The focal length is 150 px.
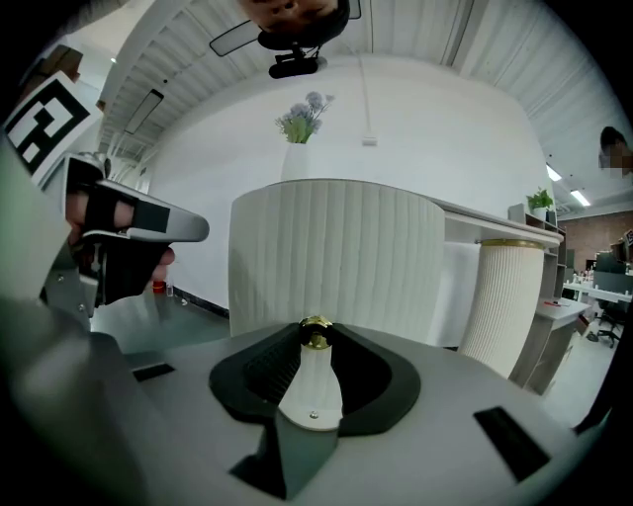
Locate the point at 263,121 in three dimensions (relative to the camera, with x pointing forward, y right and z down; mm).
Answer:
(959, -436, -1059)

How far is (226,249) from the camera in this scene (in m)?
1.00

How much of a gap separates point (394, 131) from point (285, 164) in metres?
0.86

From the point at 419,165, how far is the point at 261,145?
1.09m

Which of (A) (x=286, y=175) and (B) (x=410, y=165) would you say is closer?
(A) (x=286, y=175)

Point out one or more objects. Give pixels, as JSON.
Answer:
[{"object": "ribbed white column", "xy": [503, 305]}]

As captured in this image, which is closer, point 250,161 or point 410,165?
point 410,165

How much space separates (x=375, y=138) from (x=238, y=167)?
0.99 m

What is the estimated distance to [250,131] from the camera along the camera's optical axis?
984 mm

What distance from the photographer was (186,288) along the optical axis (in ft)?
3.65

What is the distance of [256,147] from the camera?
3.158 ft

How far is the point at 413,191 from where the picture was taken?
0.72 metres

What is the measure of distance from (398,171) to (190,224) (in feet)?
3.16

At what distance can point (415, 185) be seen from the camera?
721mm

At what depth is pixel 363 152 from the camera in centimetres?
78.9

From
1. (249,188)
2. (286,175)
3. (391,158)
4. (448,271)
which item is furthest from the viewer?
(249,188)

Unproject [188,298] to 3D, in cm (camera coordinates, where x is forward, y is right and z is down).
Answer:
(109.1, -118.3, 45.0)

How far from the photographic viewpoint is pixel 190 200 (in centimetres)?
113.2
